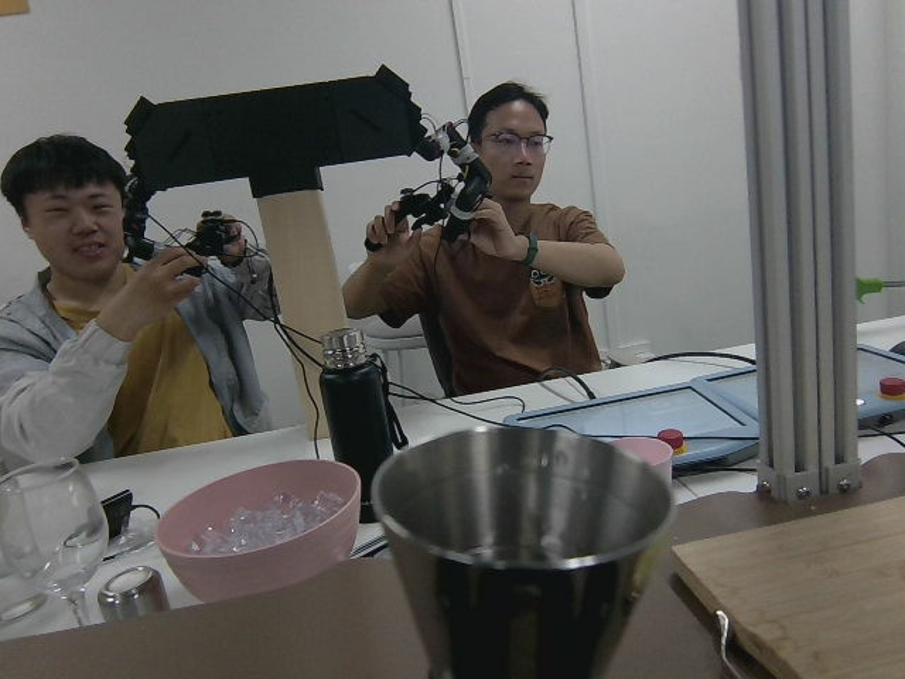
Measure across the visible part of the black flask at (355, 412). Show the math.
Real size ≈ 22.8 cm
Edges: (342, 328), (374, 521)
Size in pixels = √((374 − 342)² + (521 − 328)²) = 196 px
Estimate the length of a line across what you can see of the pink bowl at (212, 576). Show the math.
Real size ≈ 17.0 cm
Edges: (163, 554), (357, 505)
Size in pixels = √((357 − 163)² + (554 − 505)²) = 200 px
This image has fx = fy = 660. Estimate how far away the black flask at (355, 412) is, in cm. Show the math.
Distance from the camera = focal length × real size ÷ size in pixels = 660 × 22.8 ÷ 196 = 76.8 cm
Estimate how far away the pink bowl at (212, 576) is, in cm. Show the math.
Distance from the camera = focal length × real size ÷ size in pixels = 660 × 17.0 ÷ 200 = 56.1 cm
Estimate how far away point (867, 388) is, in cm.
87.3
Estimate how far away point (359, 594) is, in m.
0.455
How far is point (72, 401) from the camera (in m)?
0.985
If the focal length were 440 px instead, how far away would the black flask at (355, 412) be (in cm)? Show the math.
Distance from the camera = focal length × real size ÷ size in pixels = 440 × 22.8 ÷ 196 = 51.2 cm
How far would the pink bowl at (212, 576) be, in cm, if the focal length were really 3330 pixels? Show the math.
Distance from the camera = focal length × real size ÷ size in pixels = 3330 × 17.0 ÷ 200 = 283.1 cm
